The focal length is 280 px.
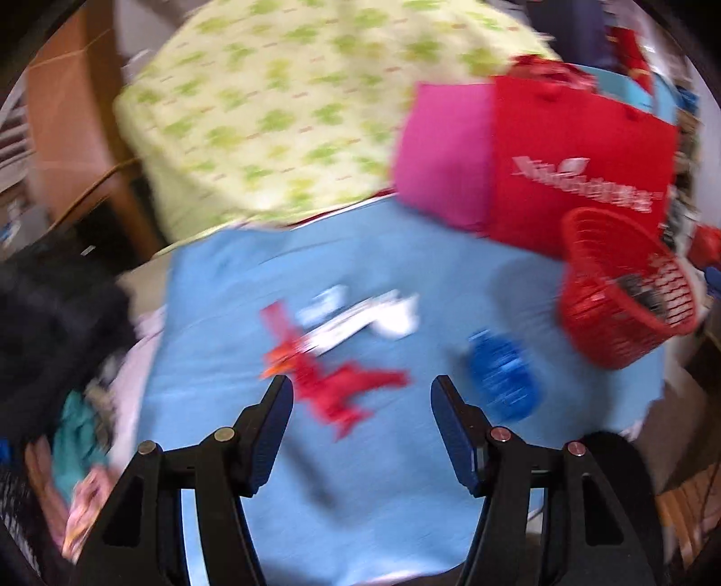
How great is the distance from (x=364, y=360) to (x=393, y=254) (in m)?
0.253

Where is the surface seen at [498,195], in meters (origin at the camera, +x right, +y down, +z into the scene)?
(0.251, -0.206, 0.425)

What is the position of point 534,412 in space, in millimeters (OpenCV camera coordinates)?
(199, 117, 255)

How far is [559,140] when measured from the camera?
26.8 cm

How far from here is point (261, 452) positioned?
0.241 ft

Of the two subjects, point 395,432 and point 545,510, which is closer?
point 545,510

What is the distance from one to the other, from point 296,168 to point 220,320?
620 millimetres

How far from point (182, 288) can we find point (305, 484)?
57.3 centimetres

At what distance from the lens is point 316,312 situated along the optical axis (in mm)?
445

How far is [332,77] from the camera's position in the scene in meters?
0.738

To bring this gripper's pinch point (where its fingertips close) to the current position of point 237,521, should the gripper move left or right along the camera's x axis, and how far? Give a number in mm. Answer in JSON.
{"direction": "left", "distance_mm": 27}

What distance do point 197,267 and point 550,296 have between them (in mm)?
768

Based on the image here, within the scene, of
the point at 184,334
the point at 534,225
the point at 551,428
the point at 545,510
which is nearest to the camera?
the point at 545,510

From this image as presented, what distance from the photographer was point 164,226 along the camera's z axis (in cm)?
88.1

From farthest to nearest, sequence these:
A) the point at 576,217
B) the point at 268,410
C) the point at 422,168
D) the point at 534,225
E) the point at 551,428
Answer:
the point at 422,168 → the point at 534,225 → the point at 576,217 → the point at 551,428 → the point at 268,410

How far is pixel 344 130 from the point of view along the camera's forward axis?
853 millimetres

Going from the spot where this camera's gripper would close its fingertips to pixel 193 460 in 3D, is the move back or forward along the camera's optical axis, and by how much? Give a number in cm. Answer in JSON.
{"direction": "back", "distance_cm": 6.8}

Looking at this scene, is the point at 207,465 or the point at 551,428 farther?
the point at 551,428

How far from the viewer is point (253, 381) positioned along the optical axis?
0.380m

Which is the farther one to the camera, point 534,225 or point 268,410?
point 534,225

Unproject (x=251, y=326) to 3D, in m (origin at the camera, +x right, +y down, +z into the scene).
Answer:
(-0.196, 0.030, 0.474)

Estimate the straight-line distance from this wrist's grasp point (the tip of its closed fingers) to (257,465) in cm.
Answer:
7.0

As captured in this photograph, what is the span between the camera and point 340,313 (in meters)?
0.443

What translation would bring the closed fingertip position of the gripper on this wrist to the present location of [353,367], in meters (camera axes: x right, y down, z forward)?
(-0.007, 0.041, 0.228)

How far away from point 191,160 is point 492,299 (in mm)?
986

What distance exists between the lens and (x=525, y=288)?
0.392 meters

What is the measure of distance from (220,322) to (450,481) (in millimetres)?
484
